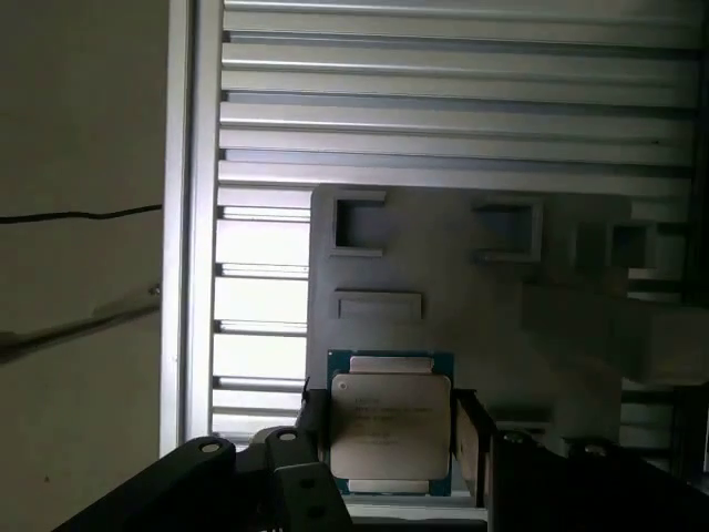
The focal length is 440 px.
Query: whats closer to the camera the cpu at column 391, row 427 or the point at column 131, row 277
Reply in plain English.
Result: Of the cpu at column 391, row 427 and the point at column 131, row 277, nearest the camera position is the cpu at column 391, row 427.
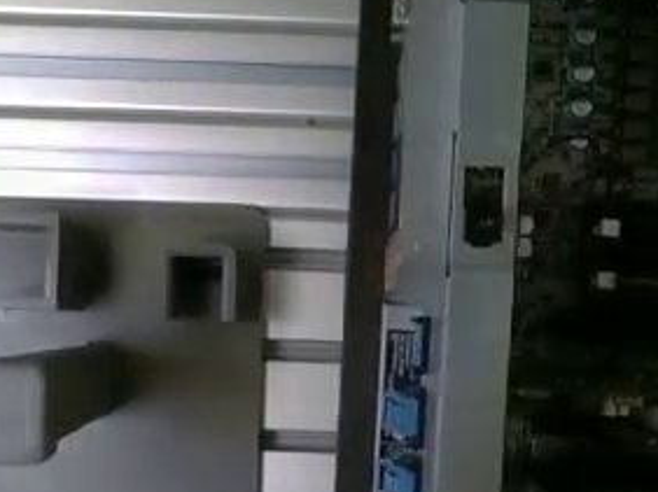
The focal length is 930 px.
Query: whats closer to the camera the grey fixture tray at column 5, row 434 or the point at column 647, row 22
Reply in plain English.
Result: Of the grey fixture tray at column 5, row 434 and the point at column 647, row 22, nearest the camera position is the grey fixture tray at column 5, row 434.
